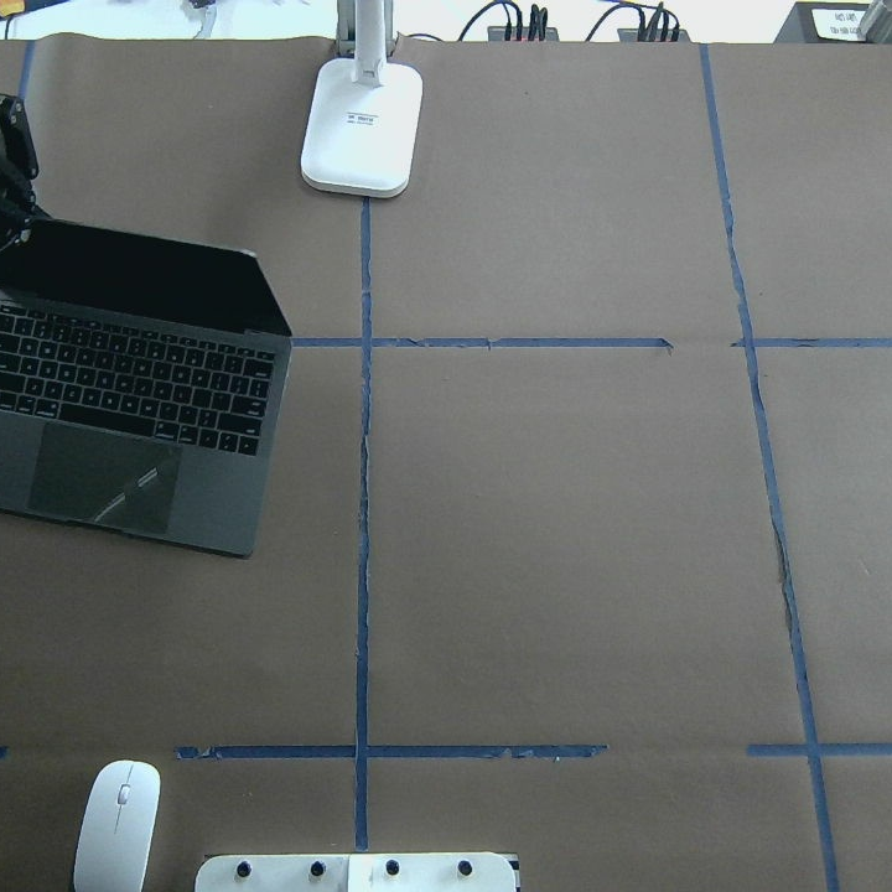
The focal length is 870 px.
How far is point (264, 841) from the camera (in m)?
0.730
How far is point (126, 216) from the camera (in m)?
0.950
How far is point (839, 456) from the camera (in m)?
0.857
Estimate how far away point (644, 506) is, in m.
0.838
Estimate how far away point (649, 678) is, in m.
0.785
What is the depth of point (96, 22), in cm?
118.6
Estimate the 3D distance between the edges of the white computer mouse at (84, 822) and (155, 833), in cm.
5.8
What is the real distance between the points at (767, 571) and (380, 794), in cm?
41.3
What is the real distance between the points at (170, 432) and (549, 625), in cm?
39.8
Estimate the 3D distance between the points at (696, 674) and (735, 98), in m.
0.669
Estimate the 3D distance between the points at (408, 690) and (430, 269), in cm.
43.9
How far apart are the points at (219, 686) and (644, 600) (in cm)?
39.6
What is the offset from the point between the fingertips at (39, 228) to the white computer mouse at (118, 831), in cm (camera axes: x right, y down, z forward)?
4.8, 48.1, 4.2
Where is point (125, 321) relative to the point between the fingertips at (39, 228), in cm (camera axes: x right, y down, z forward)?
1.3, 4.6, 17.8
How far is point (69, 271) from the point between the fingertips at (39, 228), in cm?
19.4
